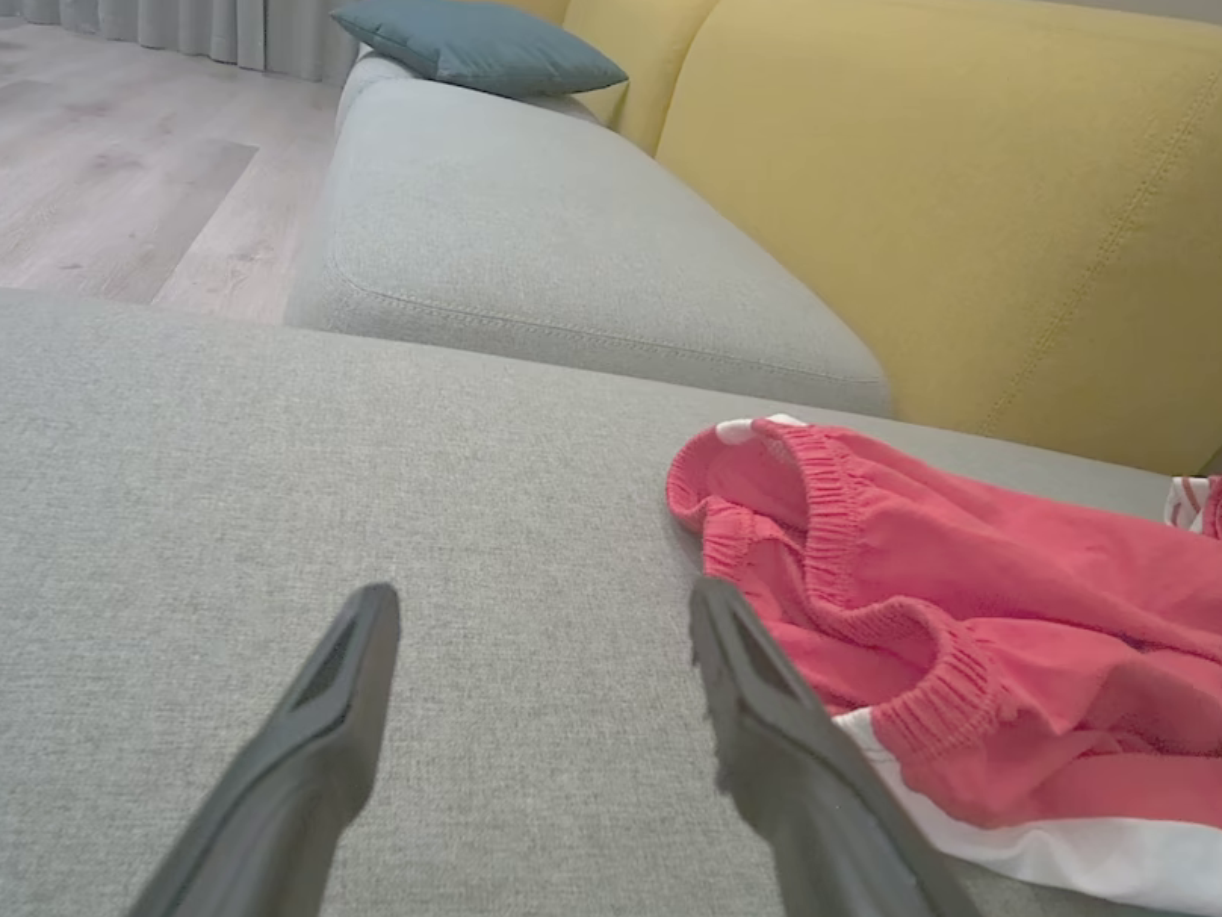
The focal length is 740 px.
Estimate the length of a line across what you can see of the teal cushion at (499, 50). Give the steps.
Physical size: about 65.2 cm
Edges: (339, 9), (625, 82)
Apparent size = sqrt((625 - 339)^2 + (82 - 9)^2) = 295 px
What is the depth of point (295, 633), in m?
0.219
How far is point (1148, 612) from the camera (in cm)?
27.5
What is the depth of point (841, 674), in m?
0.226
